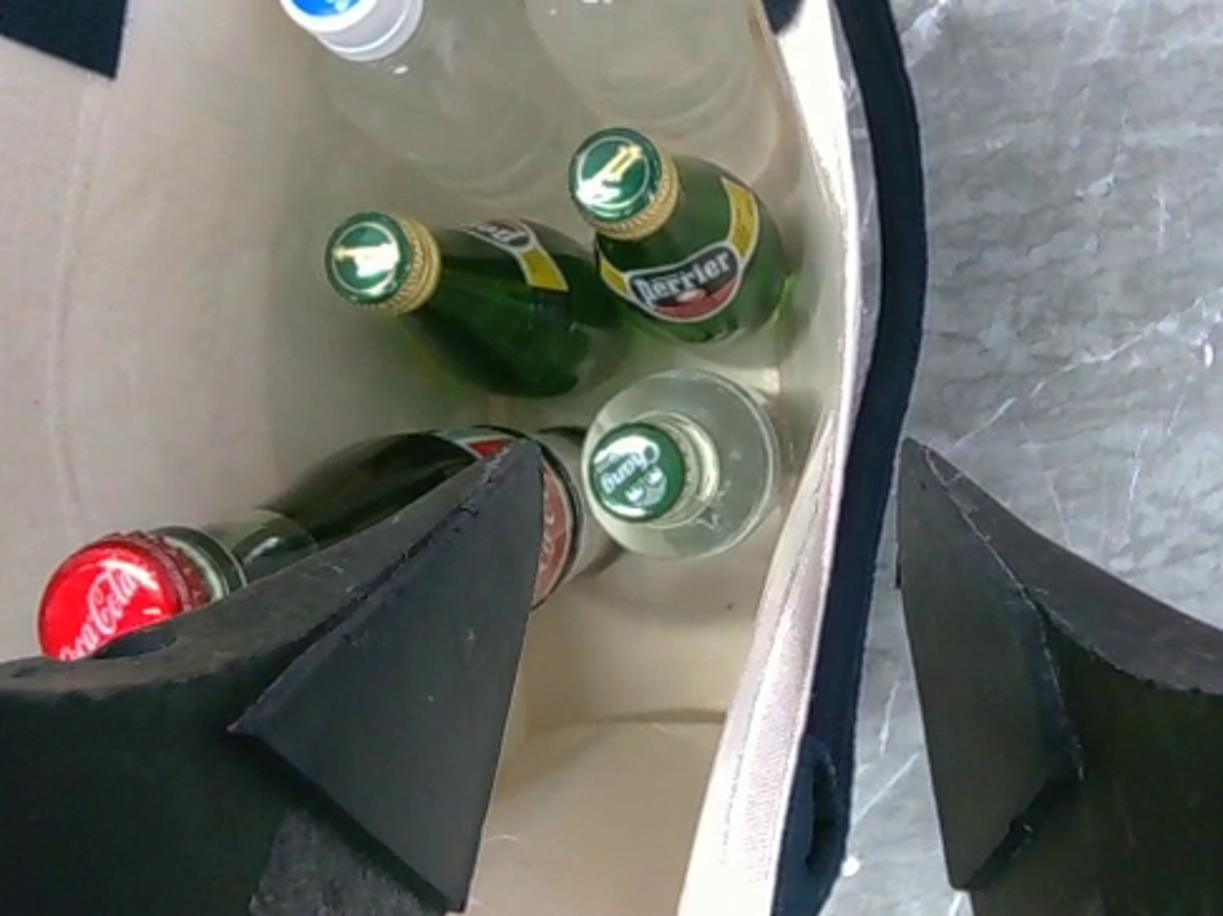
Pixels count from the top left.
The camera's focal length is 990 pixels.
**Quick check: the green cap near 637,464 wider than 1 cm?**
yes

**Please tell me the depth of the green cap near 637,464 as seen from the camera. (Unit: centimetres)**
27.0 cm

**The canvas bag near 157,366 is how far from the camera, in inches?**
9.7 in

